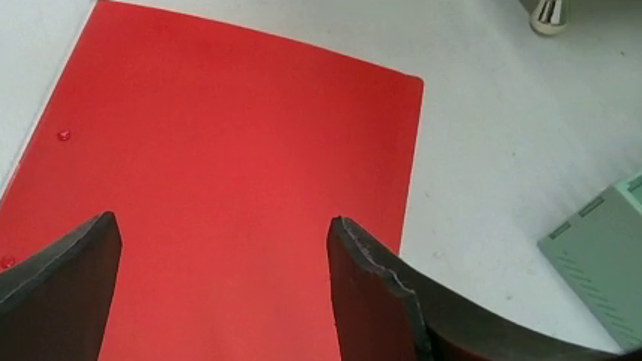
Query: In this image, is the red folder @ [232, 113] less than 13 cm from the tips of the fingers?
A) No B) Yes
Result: A
